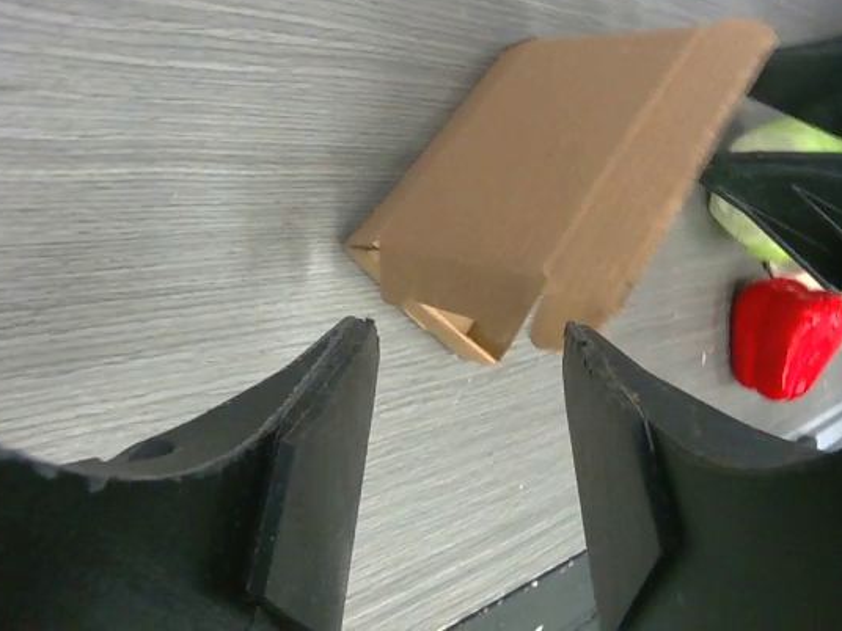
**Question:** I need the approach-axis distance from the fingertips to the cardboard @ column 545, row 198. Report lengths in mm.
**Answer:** About 64 millimeters.

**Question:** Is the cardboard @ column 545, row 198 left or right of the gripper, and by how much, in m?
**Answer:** 0.025 meters right.

